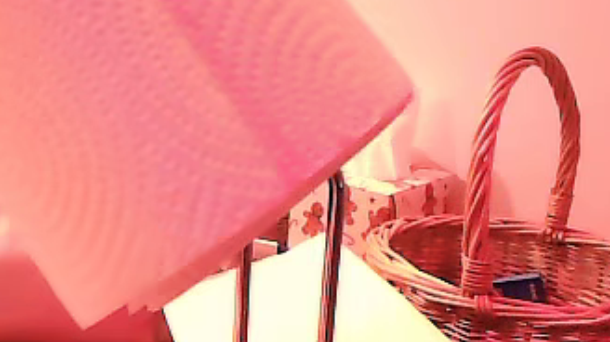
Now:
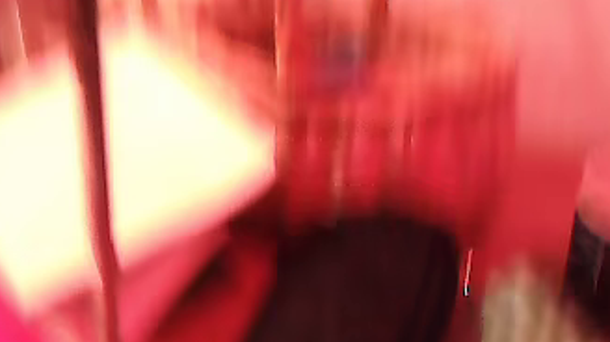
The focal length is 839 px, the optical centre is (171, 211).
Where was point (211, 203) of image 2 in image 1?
out of view
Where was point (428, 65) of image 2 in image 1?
[604, 289]
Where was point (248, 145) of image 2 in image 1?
out of view
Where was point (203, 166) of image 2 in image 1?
out of view
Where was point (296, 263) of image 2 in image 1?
out of view
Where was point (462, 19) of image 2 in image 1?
out of view
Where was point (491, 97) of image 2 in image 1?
out of view
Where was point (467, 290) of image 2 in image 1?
out of view
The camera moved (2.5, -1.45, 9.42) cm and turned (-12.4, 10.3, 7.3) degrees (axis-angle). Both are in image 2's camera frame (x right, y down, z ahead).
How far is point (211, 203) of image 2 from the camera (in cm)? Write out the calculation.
In image 1: out of view, so can't triangulate
Depth ~ 41.5 cm
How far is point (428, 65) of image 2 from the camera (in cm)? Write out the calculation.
In image 1: (604, 289)
Lens distortion: small
With the camera's turn undone = (604, 289) rotated by (12.4, -10.3, -7.3) degrees = (425, 64)
Parallax in x = 425 - 428 = -3 px, too small to triangulate
Depth ~ 58.2 cm
